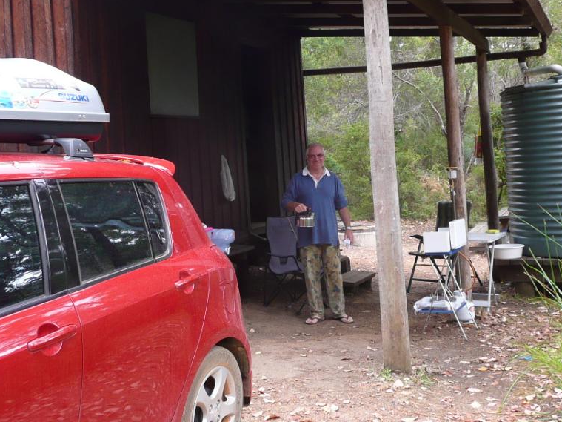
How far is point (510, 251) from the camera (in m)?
7.484
